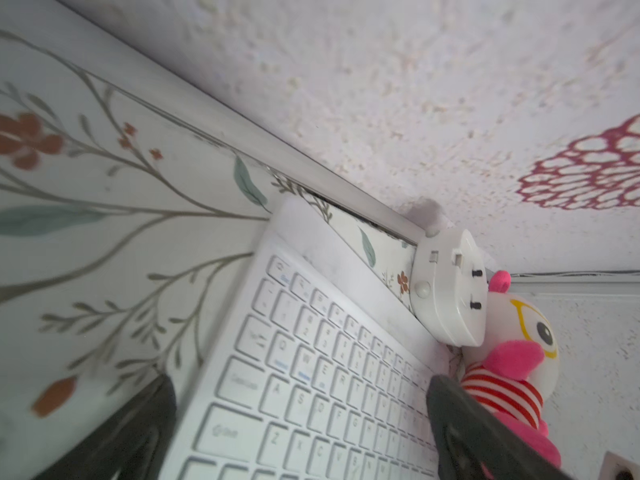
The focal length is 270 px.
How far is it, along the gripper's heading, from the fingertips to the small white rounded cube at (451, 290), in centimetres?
approximately 10.5 centimetres
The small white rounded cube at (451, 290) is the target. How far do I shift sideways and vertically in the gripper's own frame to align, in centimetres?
right 11.0 centimetres / down 3.9 centimetres
